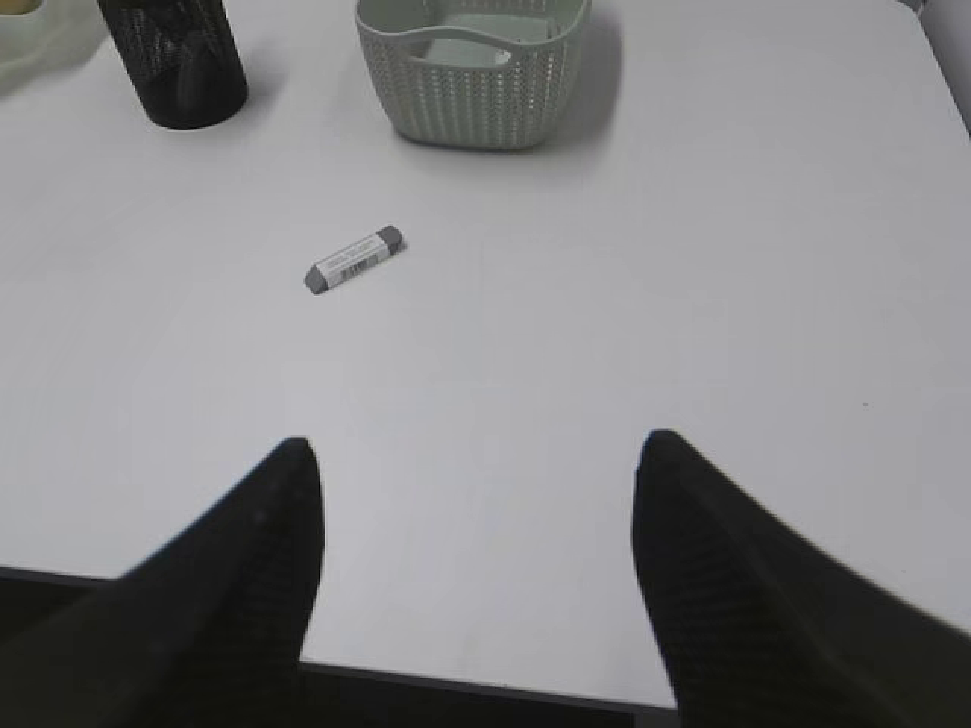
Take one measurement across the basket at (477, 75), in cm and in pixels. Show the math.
Actual size ≈ 13.4 cm
Edges: (370, 75), (575, 75)
Size in pixels = 575 - 370 = 205 px
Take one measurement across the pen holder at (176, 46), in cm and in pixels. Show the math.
Actual size ≈ 7.4 cm
Edges: (128, 72), (231, 37)
Size in pixels = sqrt((231 - 128)^2 + (72 - 37)^2) = 109 px
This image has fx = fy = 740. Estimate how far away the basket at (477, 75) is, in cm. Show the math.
Distance from the camera = focal length * actual size / size in pixels = 740 * 13.4 / 205 = 48.4 cm
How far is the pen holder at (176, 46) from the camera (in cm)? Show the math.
Distance from the camera = focal length * actual size / size in pixels = 740 * 7.4 / 109 = 50.2 cm
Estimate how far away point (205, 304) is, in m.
0.44
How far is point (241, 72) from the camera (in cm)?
55.7
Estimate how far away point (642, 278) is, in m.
0.44
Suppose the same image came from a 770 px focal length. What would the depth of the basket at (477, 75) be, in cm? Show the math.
Distance from the camera = focal length * actual size / size in pixels = 770 * 13.4 / 205 = 50.3 cm
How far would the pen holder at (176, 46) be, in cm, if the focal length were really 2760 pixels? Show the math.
Distance from the camera = focal length * actual size / size in pixels = 2760 * 7.4 / 109 = 187.4 cm
